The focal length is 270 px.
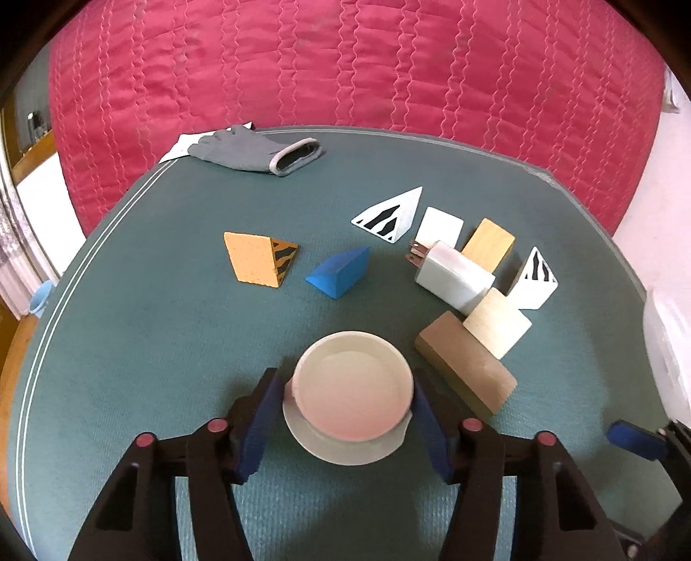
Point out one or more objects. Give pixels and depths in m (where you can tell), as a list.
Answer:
- pink quilted bed (345,64)
- orange striped wedge (258,258): 0.143 m
- blue wedge (339,271): 0.144 m
- white cup (352,388): 0.108 m
- white charger (454,276): 0.147 m
- grey glove (255,151): 0.266 m

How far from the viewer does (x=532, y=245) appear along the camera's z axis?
0.733 feet

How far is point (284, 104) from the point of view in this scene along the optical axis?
1.176 feet

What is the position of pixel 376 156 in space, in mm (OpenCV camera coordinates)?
(39, -194, 312)

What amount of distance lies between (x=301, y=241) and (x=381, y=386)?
12.7cm

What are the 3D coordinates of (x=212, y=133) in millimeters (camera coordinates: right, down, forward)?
(-236, -298, 352)

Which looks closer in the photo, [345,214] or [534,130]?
[345,214]

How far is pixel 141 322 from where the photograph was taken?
138 mm

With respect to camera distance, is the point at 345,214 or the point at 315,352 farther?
the point at 345,214

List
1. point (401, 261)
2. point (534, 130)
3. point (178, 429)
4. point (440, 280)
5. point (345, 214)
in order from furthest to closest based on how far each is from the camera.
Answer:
point (534, 130), point (345, 214), point (401, 261), point (440, 280), point (178, 429)

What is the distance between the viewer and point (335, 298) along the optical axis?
0.16m

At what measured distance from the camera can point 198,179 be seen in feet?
0.85

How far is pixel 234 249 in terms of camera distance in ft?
0.46

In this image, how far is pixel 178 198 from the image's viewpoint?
0.759ft

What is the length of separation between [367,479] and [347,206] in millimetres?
208

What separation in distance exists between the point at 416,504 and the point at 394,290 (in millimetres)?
126

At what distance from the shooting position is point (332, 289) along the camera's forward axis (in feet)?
0.51

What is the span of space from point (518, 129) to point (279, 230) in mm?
548
